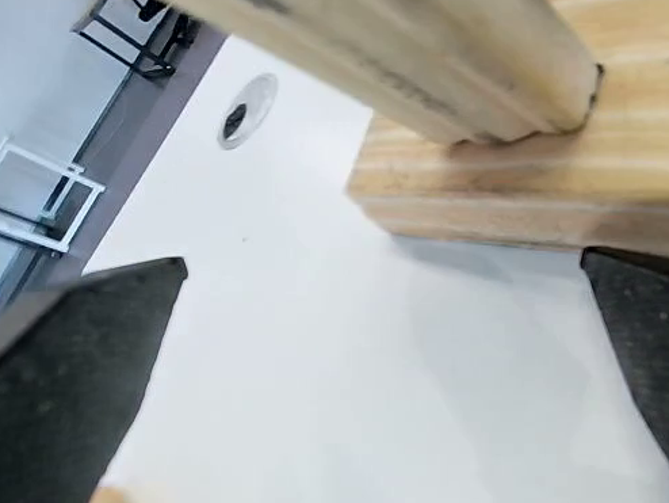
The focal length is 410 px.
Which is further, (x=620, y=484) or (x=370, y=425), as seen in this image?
(x=370, y=425)

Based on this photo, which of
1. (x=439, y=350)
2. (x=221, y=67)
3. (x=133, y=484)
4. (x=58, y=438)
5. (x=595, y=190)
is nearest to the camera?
(x=58, y=438)

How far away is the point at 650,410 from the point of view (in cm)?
7.4

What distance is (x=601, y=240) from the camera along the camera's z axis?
10.1 centimetres

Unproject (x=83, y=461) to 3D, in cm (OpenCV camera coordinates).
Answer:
(-3.8, 3.2, 6.4)

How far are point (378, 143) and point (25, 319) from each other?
0.390 ft

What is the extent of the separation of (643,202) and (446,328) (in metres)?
0.07

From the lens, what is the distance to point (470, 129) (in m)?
0.10

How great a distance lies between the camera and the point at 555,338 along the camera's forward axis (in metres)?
0.11

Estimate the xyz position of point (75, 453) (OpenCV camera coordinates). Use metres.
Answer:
(-0.038, 0.030, 0.062)

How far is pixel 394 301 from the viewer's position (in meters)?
0.15

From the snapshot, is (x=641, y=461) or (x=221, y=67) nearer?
(x=641, y=461)

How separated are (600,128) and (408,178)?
0.181 ft

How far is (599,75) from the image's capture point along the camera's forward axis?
9.3 centimetres

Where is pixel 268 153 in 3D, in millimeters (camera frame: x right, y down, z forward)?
(-43, -64, 268)

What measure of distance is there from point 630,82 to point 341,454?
0.439 ft

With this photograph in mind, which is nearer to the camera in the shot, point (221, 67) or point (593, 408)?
point (593, 408)

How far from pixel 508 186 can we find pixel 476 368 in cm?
5.5

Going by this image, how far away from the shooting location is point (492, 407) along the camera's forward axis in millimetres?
115

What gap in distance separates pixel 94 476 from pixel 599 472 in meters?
0.10

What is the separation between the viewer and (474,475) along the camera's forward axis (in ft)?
0.36

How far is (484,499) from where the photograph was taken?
10.7 cm

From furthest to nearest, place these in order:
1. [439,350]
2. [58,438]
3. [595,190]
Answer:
1. [439,350]
2. [595,190]
3. [58,438]
